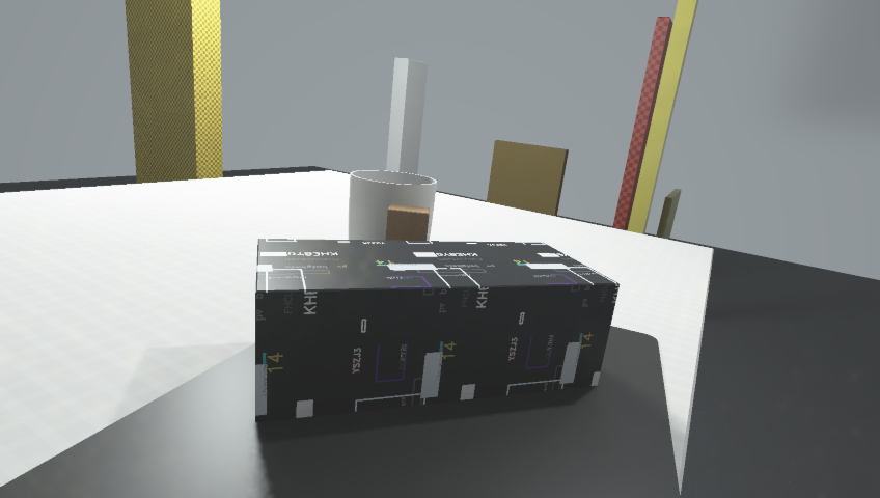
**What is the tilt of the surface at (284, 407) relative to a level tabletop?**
90°

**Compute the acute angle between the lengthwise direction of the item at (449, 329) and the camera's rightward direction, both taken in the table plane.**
19°

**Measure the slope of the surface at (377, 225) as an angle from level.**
88°

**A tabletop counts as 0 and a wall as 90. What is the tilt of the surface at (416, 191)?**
90°

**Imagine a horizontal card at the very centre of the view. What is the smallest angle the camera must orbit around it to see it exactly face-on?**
74°

